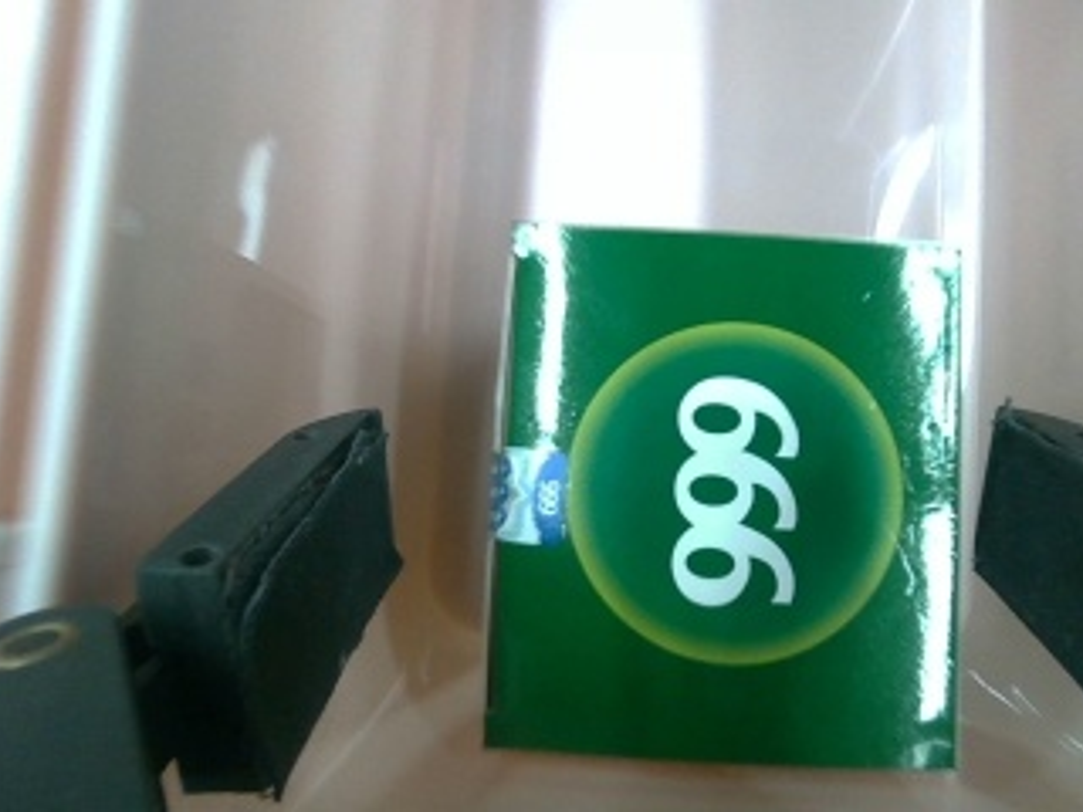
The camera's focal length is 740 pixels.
**Question:** Find the true width of the green box. In meters, please.
**Answer:** 0.074 metres

